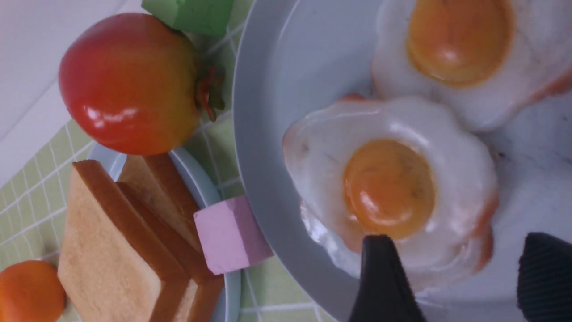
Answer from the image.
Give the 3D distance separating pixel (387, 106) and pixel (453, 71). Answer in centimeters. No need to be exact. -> That's roughly 3 cm.
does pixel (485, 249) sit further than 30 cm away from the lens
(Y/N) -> N
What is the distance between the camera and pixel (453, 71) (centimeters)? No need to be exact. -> Estimated at 15 cm.
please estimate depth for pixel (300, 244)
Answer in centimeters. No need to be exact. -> The camera is 21 cm from pixel (300, 244).
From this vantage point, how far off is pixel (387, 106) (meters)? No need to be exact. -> About 0.16 m from the camera.
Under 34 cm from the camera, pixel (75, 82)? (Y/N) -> Y
